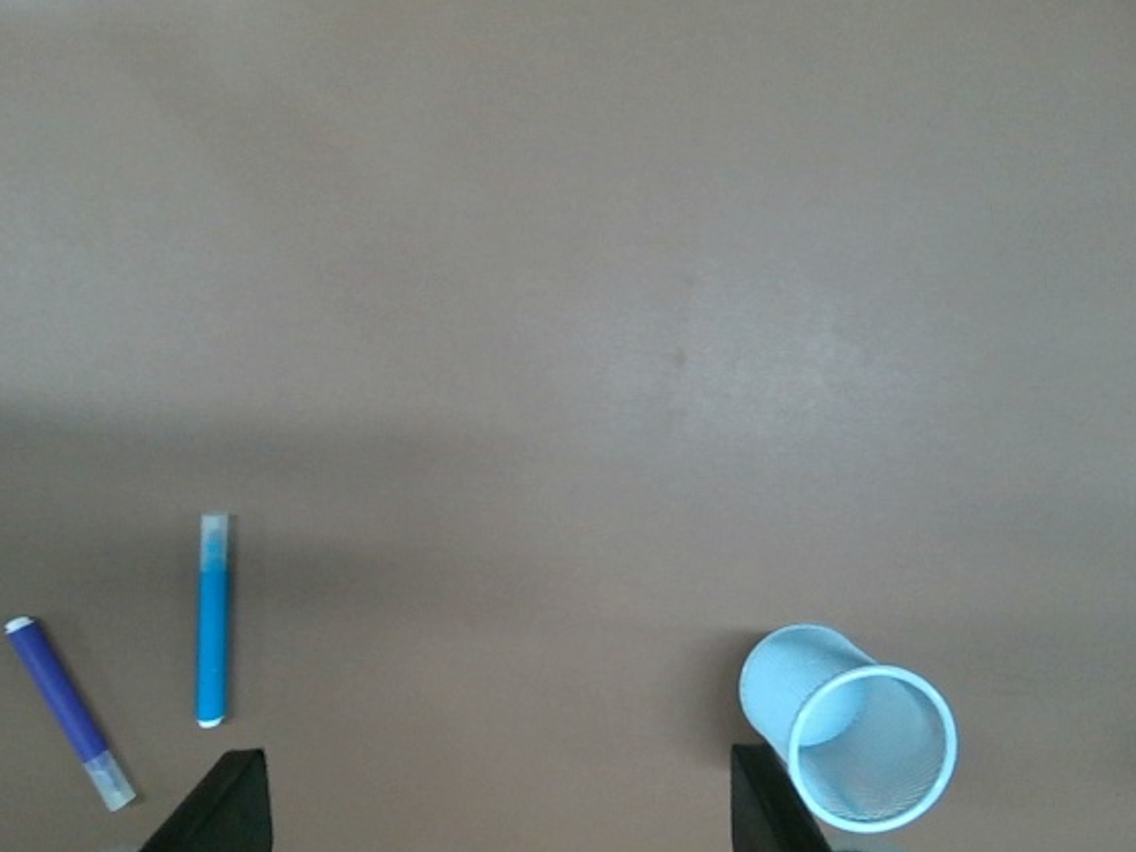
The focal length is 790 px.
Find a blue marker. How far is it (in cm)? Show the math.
Pixel: (211, 621)
Endpoints: (210, 727), (215, 514)
Span in the image = √((215 − 210)² + (727 − 514)²) = 213 px
Actual span ≈ 13.1 cm
Distance = focal length × actual span ÷ span in the image = 790 × 13.1 ÷ 213 = 48.6 cm
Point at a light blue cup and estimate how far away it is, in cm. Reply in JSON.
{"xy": [861, 729], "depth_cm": 48.8}
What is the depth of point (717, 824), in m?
0.508
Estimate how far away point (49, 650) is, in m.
0.479
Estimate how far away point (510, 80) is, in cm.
46.1
